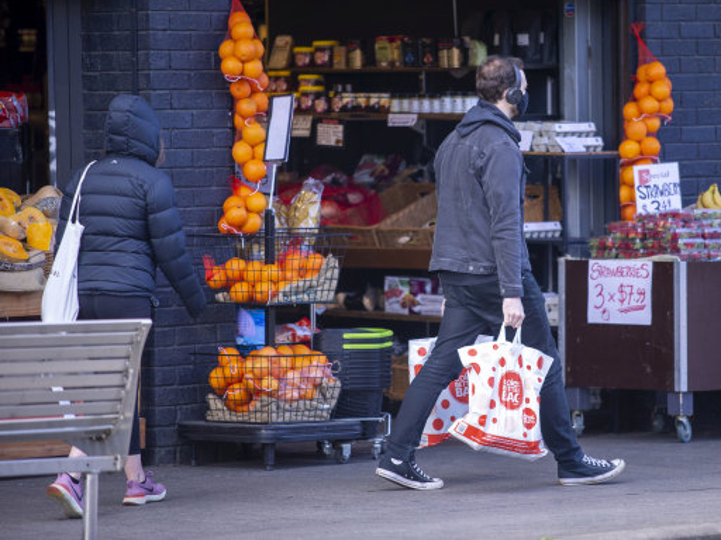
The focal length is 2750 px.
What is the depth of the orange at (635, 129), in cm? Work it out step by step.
Opposite edges: (623, 130), (647, 130)
True size ~ 14.3 cm
Size in the image = 647 - 623 = 24 px
Distance = focal length * true size / size in the image = 2750 * 14.3 / 24 = 1638.5 cm
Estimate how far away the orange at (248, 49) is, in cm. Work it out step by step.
Opposite edges: (234, 53), (262, 53)
True size ~ 15.4 cm
Size in the image = 262 - 234 = 28 px
Distance = focal length * true size / size in the image = 2750 * 15.4 / 28 = 1512.5 cm
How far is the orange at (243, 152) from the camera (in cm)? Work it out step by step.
Opposite edges: (242, 140), (242, 165)
True size ~ 14.1 cm
Size in the image = 165 - 140 = 25 px
Distance = focal length * true size / size in the image = 2750 * 14.1 / 25 = 1551.0 cm
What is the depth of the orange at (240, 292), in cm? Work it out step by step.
Opposite edges: (228, 292), (252, 292)
True size ~ 12.9 cm
Size in the image = 252 - 228 = 24 px
Distance = focal length * true size / size in the image = 2750 * 12.9 / 24 = 1478.1 cm
